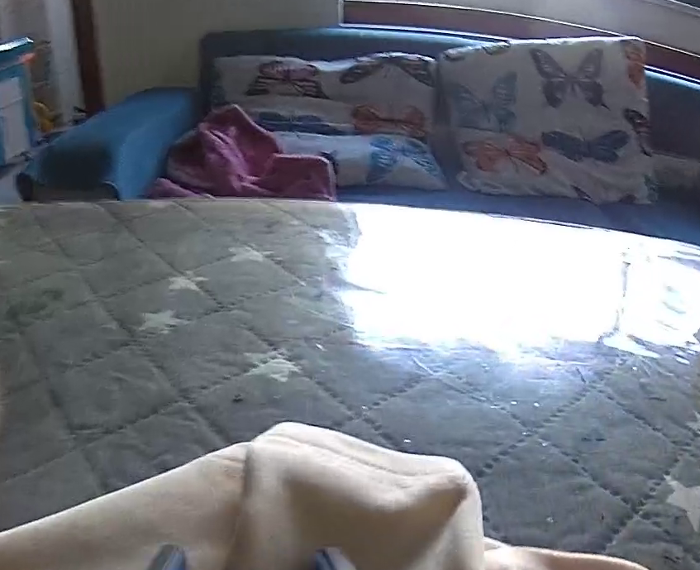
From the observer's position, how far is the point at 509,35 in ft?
6.611

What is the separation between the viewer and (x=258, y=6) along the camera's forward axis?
5.777ft

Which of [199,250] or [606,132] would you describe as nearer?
[199,250]

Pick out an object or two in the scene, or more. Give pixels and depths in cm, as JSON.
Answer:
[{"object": "cream garment", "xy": [333, 494], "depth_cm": 15.1}, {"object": "quilted table", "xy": [540, 419], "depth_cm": 25.7}]

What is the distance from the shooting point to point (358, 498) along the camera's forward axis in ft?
0.495

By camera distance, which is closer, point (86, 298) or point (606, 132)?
point (86, 298)

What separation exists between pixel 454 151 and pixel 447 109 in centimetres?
13.0

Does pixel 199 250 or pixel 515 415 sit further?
pixel 199 250

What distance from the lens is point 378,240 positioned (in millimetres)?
414

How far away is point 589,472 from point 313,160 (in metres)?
1.159

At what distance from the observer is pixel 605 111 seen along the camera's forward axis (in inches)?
62.81

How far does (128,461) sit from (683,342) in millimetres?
306

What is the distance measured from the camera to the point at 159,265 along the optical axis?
0.376m

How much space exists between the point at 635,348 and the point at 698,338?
0.056 meters

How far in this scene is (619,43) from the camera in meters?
1.552

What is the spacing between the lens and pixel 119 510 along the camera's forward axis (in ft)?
0.550

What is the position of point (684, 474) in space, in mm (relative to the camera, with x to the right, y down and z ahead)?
(148, 72, 229)

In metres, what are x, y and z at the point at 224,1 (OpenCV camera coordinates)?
(-0.347, -0.900, 1.752)
